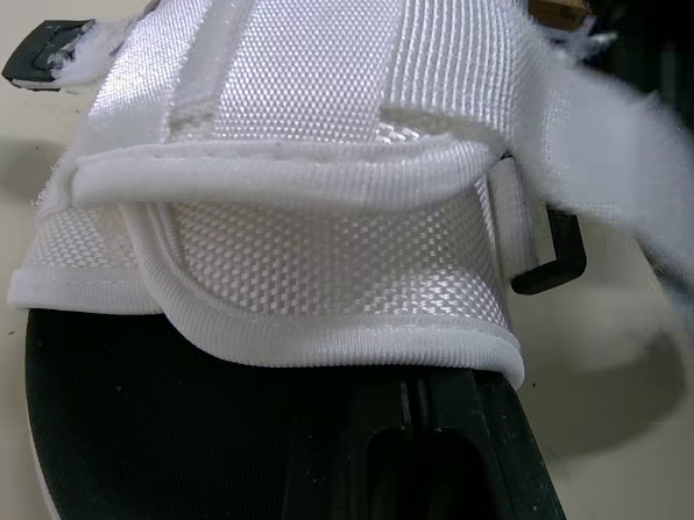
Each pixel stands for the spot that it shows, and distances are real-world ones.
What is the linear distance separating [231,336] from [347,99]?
36mm

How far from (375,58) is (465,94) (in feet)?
0.045

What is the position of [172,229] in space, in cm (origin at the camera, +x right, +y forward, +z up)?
(-2.5, 6.6, 0.4)

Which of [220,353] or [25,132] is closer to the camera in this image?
[220,353]

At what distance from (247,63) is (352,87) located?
1.7cm

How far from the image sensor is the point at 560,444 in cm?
11.5

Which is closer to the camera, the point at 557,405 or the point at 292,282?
the point at 292,282

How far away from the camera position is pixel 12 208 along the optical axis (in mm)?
124

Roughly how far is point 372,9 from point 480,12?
0.052ft

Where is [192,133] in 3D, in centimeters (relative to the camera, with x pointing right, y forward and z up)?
(-2.2, 6.4, 1.8)

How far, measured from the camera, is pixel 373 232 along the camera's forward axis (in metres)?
0.064

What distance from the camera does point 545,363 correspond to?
12.8cm

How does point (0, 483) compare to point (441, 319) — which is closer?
point (441, 319)

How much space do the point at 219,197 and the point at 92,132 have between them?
0.027 metres

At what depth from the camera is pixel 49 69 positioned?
0.131 meters

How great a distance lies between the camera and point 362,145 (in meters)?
0.060

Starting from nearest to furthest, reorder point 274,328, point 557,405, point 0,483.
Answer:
point 274,328, point 0,483, point 557,405

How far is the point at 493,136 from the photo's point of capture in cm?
6.3

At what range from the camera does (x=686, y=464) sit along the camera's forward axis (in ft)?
0.388

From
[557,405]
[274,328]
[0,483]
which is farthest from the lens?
[557,405]

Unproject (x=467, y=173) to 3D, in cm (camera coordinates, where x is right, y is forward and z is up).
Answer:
(1.7, 6.4, 1.2)

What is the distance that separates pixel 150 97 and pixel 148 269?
1.02 inches

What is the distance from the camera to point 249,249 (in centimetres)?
6.3
